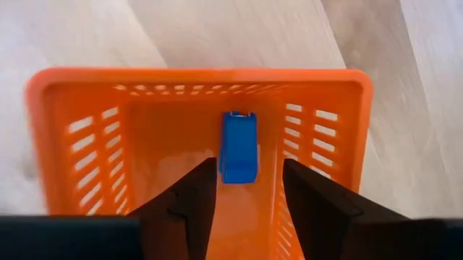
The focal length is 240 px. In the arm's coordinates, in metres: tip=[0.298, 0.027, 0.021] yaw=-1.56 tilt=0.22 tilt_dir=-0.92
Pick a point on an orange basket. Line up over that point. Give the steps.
Orange basket: at (87, 144)
Where the gripper would land: (246, 159)
Offset right in the picture ≈ -0.067 m
Offset up in the picture ≈ 0.017 m
Picture right, in the arm's axes = (cos(yaw), sin(yaw)) = (cos(-1.56), sin(-1.56)) = (0.011, -1.000)
Picture up, in the arm's axes = (-sin(yaw), cos(yaw)) = (1.000, 0.011)
Move = offset right × picture right + offset up × picture up = -0.067 × (0.011, -1.000) + 0.017 × (1.000, 0.011) = (0.016, 0.067) m
Target = tip + move = (0.298, 0.027) + (0.016, 0.067) = (0.314, 0.094) m
Length of the move = √(0.016² + 0.067²) = 0.069 m
Lined up before the move (within 0.02 m)? 0.069 ≥ 0.02, so no
